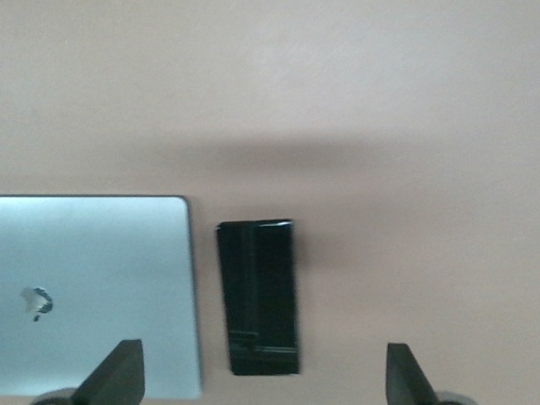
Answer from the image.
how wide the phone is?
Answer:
~6.9 cm.
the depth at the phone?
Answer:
~39.5 cm.
